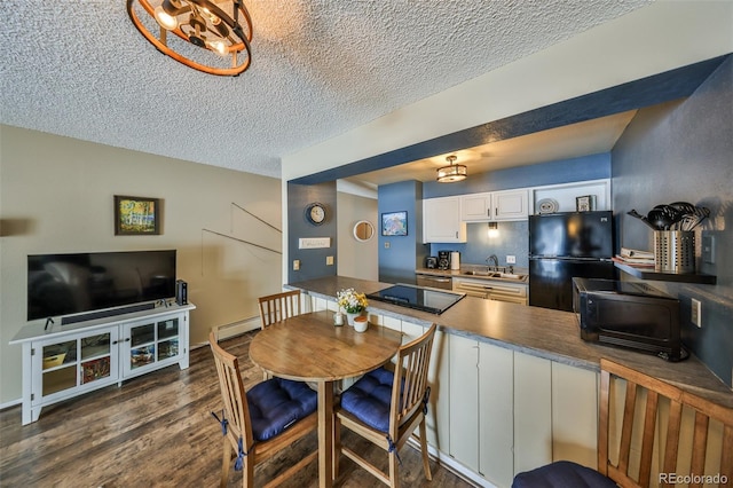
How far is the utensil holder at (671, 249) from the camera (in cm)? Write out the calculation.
Edge pixels: (653, 250), (695, 250)
Actual size ~ 18.8 cm
Apparent size = 695 - 653 = 42 px
Focal length ~ 230 px
Distance = focal length * actual size / apparent size = 230 * 18.8 / 42 = 103.0 cm
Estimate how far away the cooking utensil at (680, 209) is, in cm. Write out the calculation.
Edge pixels: (668, 206), (696, 207)
Actual size ~ 12.5 cm
Apparent size = sqrt((696 - 668)**2 + (207 - 206)**2) = 28 px
Distance = focal length * actual size / apparent size = 230 * 12.5 / 28 = 102.7 cm
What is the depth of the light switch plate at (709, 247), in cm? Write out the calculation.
Edge pixels: (710, 234), (709, 263)
Actual size ~ 11.9 cm
Apparent size = sqrt((710 - 709)**2 + (263 - 234)**2) = 29 px
Distance = focal length * actual size / apparent size = 230 * 11.9 / 29 = 94.4 cm
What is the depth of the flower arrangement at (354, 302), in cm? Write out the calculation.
Edge pixels: (336, 300), (367, 300)
Actual size ~ 23.6 cm
Apparent size = 367 - 336 = 31 px
Distance = focal length * actual size / apparent size = 230 * 23.6 / 31 = 175.1 cm
